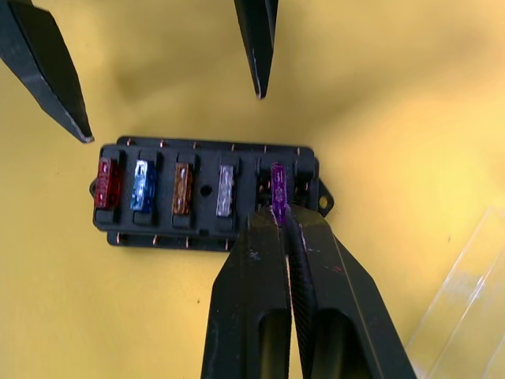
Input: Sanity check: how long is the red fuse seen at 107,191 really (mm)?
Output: ~21 mm
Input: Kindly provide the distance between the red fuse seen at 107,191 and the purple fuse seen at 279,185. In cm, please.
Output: ~7.0 cm
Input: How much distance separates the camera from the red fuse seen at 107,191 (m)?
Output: ~0.126 m
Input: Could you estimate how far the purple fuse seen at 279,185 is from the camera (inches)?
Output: ~4.3 in
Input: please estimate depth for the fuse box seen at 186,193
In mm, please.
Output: ~127 mm
